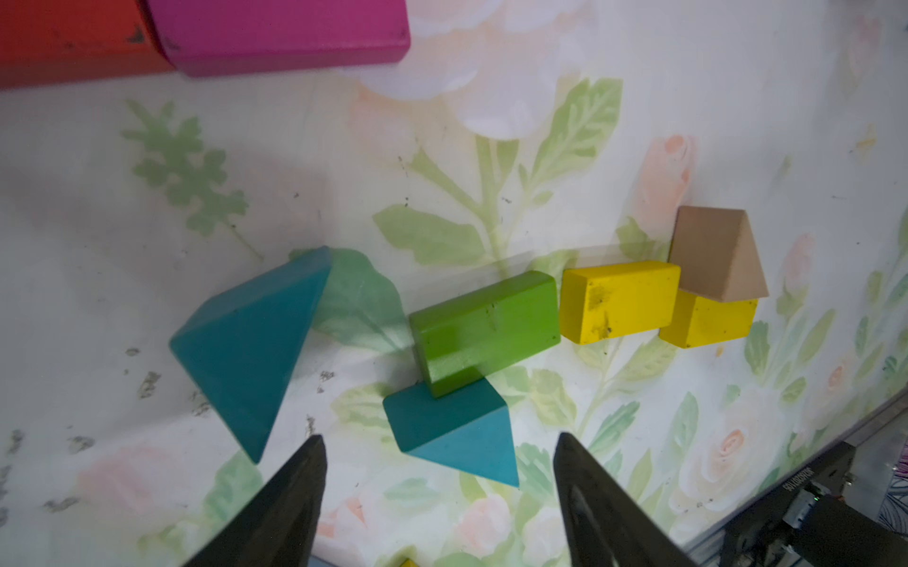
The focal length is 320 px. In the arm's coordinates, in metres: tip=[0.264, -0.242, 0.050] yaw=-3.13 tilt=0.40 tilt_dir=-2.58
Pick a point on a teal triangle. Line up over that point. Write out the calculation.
Teal triangle: pixel (452, 438)
Going straight down, the gripper lands at: (417, 395)
Gap right in the picture ≈ 0.008 m
Gap up in the picture ≈ -0.007 m
Picture right, in the arm's axes = (cos(yaw), sin(yaw)) = (cos(-3.13), sin(-3.13)) = (-1.000, -0.012)
Picture up, in the arm's axes = (-sin(yaw), cos(yaw)) = (0.012, -1.000)
Move = gap right · picture right + gap up · picture up = 0.008 · (-1.000, -0.012) + (-0.007) · (0.012, -1.000) = (-0.008, 0.007) m
Target = tip + move = (0.264, -0.242) + (-0.008, 0.007) = (0.256, -0.235) m
Length of the move = √((-0.008)² + 0.007²) = 0.011 m
Already lined up (within 0.02 m)? 0.011 < 0.02, so yes
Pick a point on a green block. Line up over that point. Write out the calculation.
Green block: pixel (485, 329)
Going straight down, the gripper lands at: (417, 395)
Gap right in the picture ≈ 0.027 m
Gap up in the picture ≈ 0.023 m
Picture right, in the arm's axes = (cos(yaw), sin(yaw)) = (cos(-3.13), sin(-3.13)) = (-1.000, -0.012)
Picture up, in the arm's axes = (-sin(yaw), cos(yaw)) = (0.012, -1.000)
Move = gap right · picture right + gap up · picture up = 0.027 · (-1.000, -0.012) + 0.023 · (0.012, -1.000) = (-0.027, -0.023) m
Target = tip + move = (0.264, -0.242) + (-0.027, -0.023) = (0.237, -0.265) m
Length of the move = √((-0.027)² + (-0.023)²) = 0.035 m
Already lined up (within 0.02 m)? 0.035 ≥ 0.02, so no
